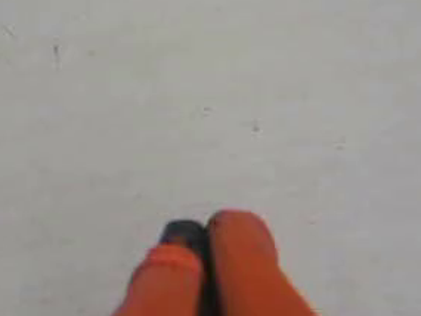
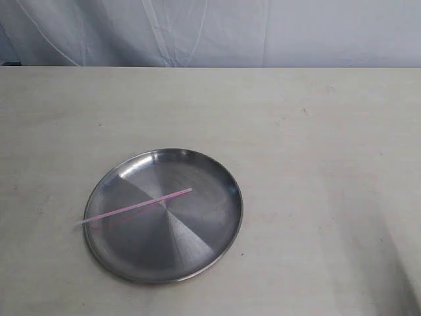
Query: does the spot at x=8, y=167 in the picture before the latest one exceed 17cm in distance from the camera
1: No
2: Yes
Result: 2
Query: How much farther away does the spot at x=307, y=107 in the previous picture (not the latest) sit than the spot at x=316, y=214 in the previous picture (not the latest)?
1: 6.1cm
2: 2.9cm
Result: 1
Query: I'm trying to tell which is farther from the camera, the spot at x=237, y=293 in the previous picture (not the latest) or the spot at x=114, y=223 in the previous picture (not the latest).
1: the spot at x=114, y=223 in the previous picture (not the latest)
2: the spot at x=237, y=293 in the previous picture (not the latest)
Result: 1
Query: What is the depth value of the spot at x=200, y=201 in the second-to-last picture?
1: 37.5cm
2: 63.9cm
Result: 1
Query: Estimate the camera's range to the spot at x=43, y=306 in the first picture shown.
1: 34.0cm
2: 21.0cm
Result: 1
